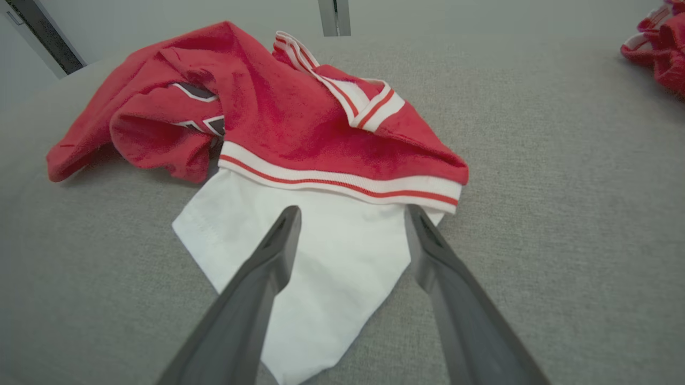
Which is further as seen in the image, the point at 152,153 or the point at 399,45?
the point at 399,45

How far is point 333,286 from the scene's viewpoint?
0.475 ft

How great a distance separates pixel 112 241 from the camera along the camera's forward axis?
18.6 cm

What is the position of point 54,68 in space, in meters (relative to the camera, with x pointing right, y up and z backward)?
(-0.883, 0.380, -0.765)

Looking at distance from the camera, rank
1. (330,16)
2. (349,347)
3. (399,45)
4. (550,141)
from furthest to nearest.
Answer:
(330,16) → (399,45) → (550,141) → (349,347)

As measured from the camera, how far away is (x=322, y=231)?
0.534 ft

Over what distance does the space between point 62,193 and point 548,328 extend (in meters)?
0.363

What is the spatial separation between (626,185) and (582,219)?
46 millimetres

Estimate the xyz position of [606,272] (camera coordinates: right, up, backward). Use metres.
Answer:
(0.136, -0.042, -0.130)

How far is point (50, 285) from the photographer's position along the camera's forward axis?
0.572 feet

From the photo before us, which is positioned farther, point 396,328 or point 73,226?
point 73,226

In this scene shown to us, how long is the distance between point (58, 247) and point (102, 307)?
0.254ft

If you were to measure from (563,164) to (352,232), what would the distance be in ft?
0.493

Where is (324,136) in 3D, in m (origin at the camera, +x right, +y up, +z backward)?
(-0.013, 0.041, -0.195)

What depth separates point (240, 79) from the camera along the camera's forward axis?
19.4 centimetres

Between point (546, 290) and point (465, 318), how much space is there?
0.326 ft

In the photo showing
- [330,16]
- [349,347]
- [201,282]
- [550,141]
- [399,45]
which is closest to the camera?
[349,347]

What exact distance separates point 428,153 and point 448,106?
0.322ft

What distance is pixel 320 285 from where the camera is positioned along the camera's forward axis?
14.6 centimetres

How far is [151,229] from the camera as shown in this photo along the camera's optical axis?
0.186m

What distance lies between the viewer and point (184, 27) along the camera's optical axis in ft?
2.557

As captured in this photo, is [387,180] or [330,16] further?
[330,16]

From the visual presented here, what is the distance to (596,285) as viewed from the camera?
12.7cm
